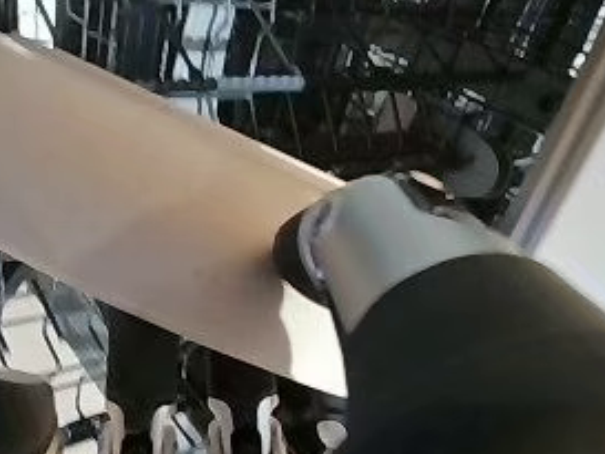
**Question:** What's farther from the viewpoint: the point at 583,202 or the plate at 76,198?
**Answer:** That would be the point at 583,202.

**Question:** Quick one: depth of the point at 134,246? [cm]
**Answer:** Depth: 13.2 centimeters.

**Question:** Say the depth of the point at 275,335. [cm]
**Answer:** Around 13.5 centimeters.

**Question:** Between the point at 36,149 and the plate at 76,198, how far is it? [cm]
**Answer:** Around 1.3 centimeters.

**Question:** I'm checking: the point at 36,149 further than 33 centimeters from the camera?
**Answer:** No

